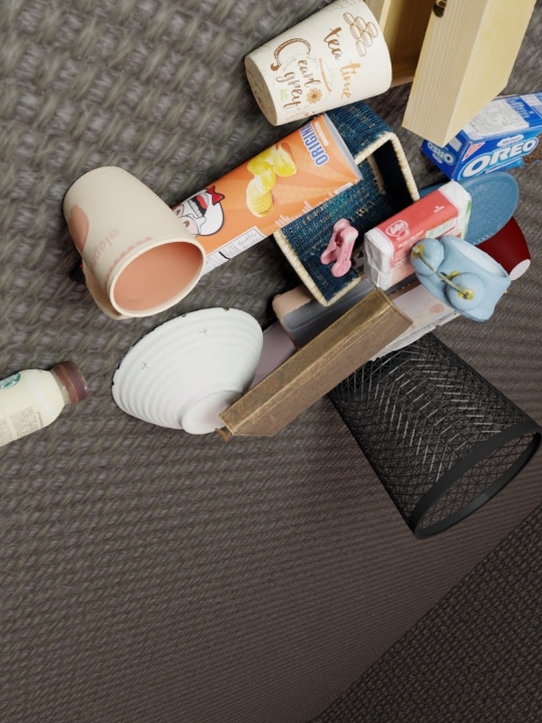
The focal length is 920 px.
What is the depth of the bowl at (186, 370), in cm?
99.0
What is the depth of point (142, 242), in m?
0.696
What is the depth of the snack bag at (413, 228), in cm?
92.9
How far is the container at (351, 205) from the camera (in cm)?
90.4
